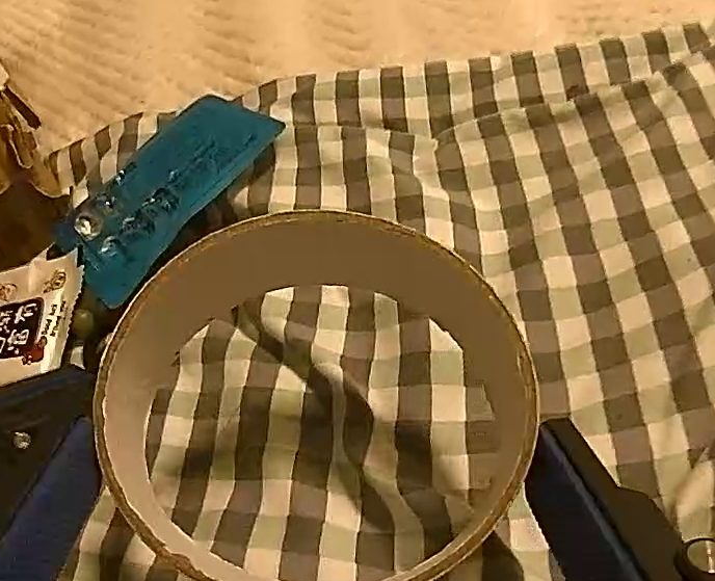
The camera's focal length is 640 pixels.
distance from camera to the tape roll at (318, 413) - 17.2 cm
distance from camera to the spot at (632, 517) - 8.3 cm
distance from camera to the spot at (25, 113) - 24.3 cm
distance from camera to the spot at (540, 348) - 16.8 cm
distance from camera to the spot at (427, 466) - 15.1 cm
distance from camera to the spot at (681, 31) - 21.5 cm
the spot at (232, 396) distance from lens - 18.4 cm
range to the spot at (298, 57) - 28.8 cm
